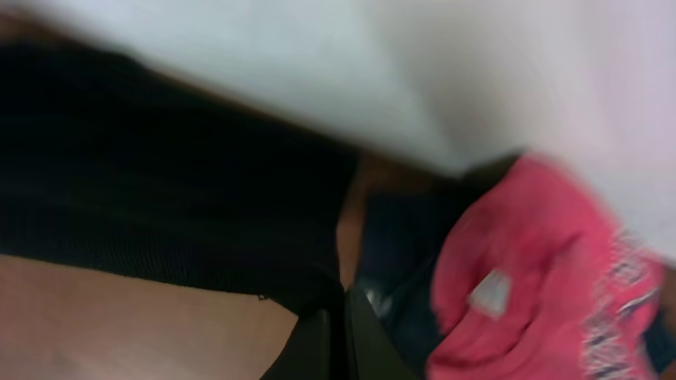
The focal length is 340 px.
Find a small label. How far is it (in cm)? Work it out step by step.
Position in the image: (489, 296)
Edges: (479, 285), (506, 300)
Apparent size = √((506 - 479)² + (300 - 285)²) = 31 px
True size ≈ 2.7 cm
Depth = focal length · true size / apparent size = 340 · 2.7 / 31 = 29.6 cm
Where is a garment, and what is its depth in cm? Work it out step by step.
Position in the image: (536, 236)
Edges: (436, 268), (660, 268)
Apparent size = 660 - 436 = 224 px
True size ≈ 22.8 cm
Depth = focal length · true size / apparent size = 340 · 22.8 / 224 = 34.6 cm
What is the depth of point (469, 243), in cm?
33.6
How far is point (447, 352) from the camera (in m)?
0.305
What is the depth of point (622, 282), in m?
0.328
